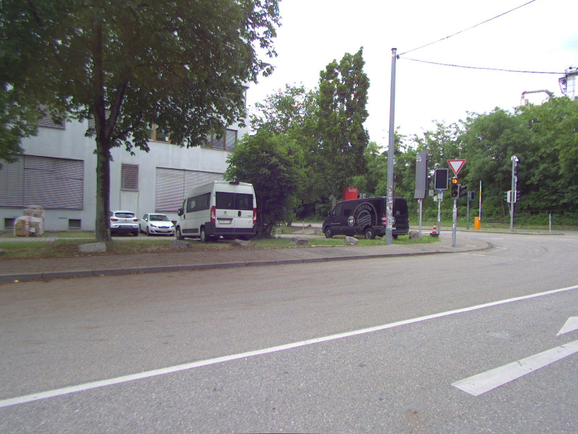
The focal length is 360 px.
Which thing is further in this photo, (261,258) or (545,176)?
(545,176)

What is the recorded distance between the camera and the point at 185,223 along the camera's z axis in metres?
16.3

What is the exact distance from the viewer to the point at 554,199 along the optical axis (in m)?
37.2

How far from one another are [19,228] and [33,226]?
649mm

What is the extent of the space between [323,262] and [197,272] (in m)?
4.01

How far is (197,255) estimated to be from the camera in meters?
10.7

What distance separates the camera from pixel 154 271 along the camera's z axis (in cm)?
871

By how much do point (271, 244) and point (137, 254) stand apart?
5080mm

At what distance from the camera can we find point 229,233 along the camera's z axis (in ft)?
47.7

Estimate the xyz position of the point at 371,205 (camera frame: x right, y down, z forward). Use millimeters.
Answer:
(4493, -594, 19444)

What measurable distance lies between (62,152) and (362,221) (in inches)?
825

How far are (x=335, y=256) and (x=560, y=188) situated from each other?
110 ft

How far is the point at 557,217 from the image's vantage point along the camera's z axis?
3607 cm

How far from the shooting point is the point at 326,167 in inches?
1091

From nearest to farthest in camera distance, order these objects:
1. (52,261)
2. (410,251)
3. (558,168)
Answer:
(52,261), (410,251), (558,168)

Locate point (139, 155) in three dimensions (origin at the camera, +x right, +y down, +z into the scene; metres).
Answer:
(-11.60, -4.58, 27.36)

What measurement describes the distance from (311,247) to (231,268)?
4.82 meters

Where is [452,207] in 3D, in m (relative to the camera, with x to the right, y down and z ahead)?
(20.73, -1.11, 45.84)

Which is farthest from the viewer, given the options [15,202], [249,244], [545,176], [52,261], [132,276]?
[545,176]

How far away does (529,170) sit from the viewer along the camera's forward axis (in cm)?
3793

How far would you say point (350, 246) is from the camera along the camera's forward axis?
47.7 feet

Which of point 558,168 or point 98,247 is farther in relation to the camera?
point 558,168

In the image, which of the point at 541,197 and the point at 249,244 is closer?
the point at 249,244
